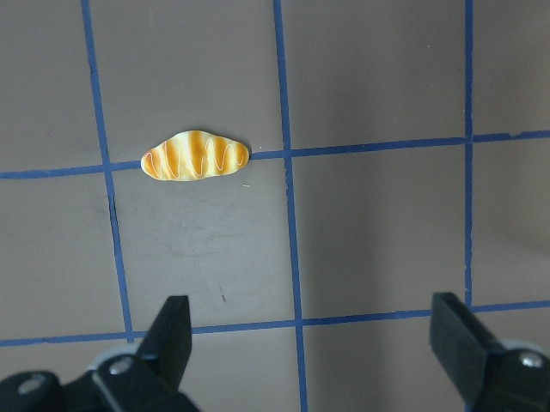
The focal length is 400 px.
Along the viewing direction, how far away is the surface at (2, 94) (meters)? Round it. It's roughly 0.52 m from the lens.
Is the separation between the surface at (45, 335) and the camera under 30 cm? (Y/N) N
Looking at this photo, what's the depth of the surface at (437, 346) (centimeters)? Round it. 14 cm from the camera.
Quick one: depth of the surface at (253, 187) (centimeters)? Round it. Maybe 54 cm.
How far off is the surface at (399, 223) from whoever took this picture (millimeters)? Its depth is about 550 mm.
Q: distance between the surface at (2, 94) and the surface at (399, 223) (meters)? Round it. It comes to 0.55 m.
